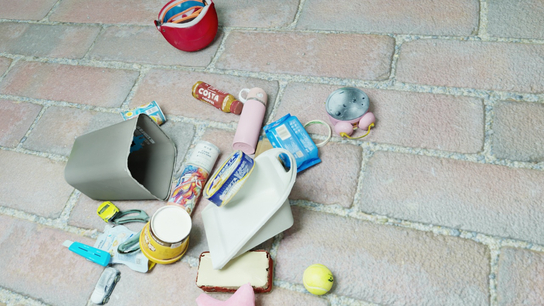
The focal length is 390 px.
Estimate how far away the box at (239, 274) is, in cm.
88.5
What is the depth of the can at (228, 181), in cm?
96.3
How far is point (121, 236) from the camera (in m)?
0.98
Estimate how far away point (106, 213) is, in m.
1.04
